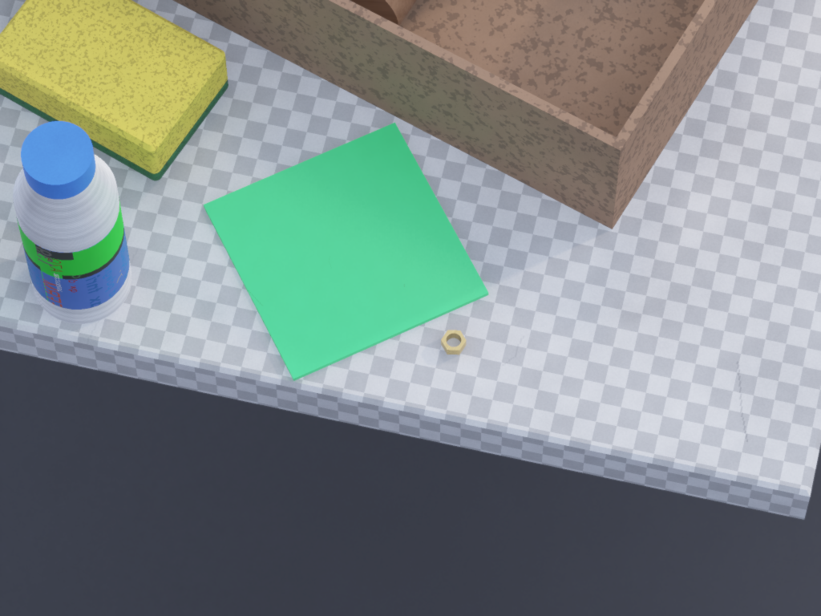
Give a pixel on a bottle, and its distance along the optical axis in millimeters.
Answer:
[71,225], 1492 millimeters

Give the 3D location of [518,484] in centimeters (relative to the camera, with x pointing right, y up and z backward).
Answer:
(7.1, -11.6, -233.8)

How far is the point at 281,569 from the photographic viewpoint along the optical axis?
7.588 feet

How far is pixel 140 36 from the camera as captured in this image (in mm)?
1599

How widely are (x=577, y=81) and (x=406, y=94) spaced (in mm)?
84

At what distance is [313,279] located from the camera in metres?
1.578

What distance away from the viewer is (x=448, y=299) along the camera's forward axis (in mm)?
1573

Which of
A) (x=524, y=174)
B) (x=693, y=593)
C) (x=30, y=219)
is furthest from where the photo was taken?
(x=693, y=593)

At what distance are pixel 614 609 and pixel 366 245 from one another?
764 millimetres

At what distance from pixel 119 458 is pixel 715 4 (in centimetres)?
88.7

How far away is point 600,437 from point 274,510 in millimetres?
806

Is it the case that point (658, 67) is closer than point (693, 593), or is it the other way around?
point (658, 67)

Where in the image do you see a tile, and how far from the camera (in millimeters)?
(345, 251), 1584 millimeters

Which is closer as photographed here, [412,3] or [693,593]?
[412,3]

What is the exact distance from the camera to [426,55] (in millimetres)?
1549

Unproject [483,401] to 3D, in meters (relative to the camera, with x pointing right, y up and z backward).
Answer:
(0.032, -0.041, -1.555)

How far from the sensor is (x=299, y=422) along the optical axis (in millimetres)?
2358

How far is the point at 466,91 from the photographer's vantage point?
155.6 cm

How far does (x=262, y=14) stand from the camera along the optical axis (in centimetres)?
160.4
